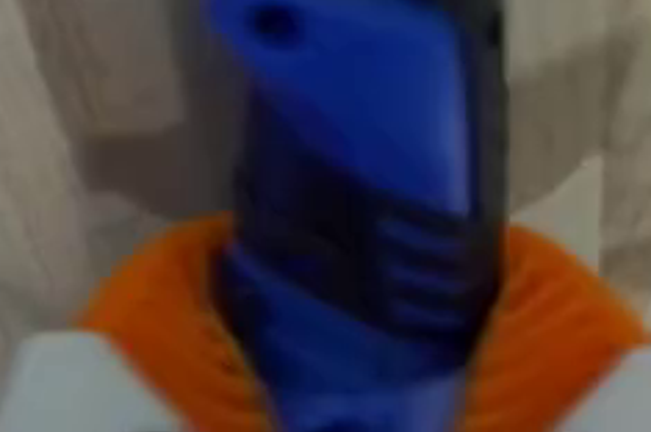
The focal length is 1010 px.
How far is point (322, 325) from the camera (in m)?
0.17
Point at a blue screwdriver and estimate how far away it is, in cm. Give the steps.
Location: (361, 139)
Endpoints: (221, 248), (501, 240)
Apparent span = √((501 − 221)² + (248 − 240)²) = 280 px
Physical span ≈ 4.9 cm
Distance from the camera = focal length × physical span / apparent span = 1010 × 4.9 / 280 = 17.7 cm
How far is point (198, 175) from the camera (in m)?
0.20
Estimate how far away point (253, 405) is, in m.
0.16
